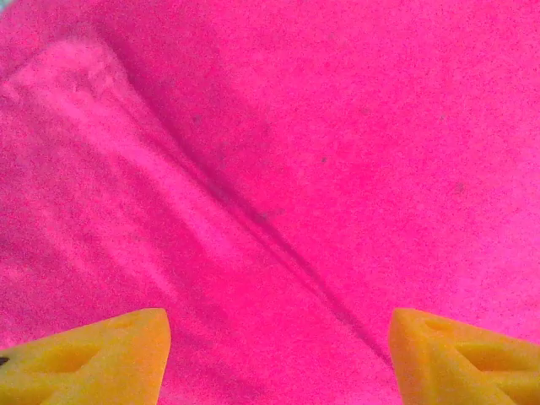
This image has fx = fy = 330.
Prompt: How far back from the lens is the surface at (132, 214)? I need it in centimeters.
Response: 14.1 cm

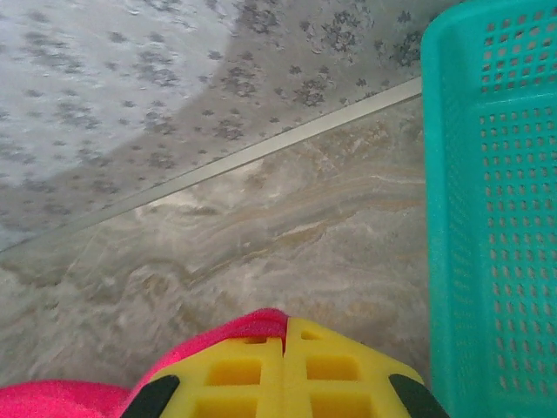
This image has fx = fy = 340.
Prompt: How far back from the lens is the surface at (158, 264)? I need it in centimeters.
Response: 48.1 cm

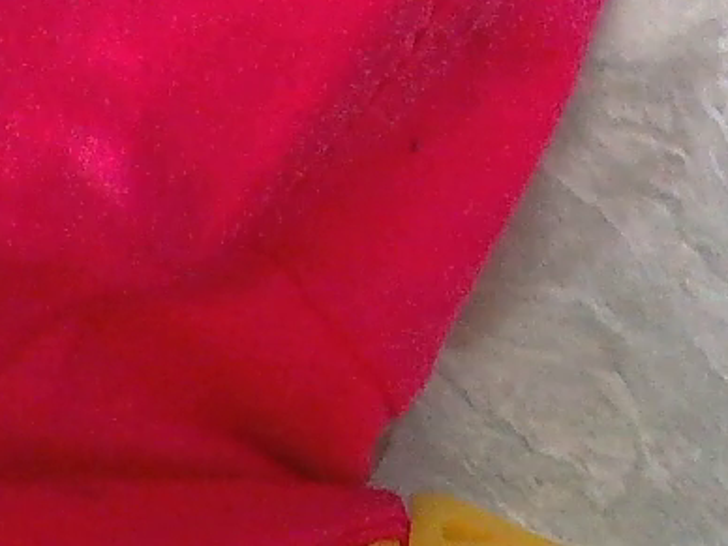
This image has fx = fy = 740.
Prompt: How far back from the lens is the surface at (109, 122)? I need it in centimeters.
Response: 10.3 cm

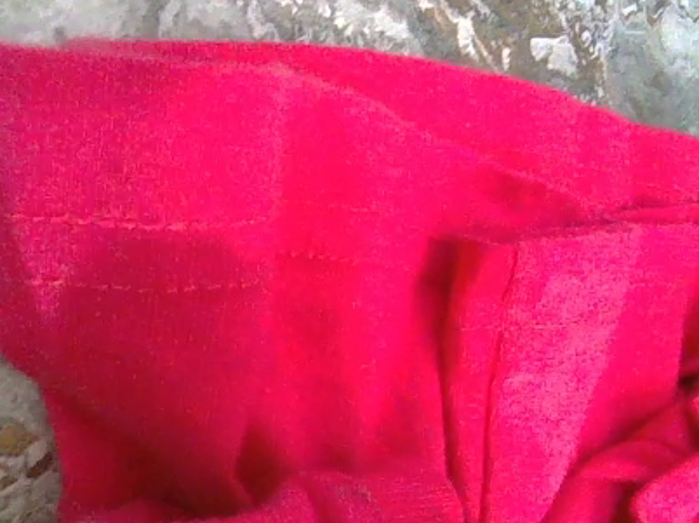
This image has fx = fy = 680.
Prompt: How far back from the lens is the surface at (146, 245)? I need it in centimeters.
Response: 7.4 cm

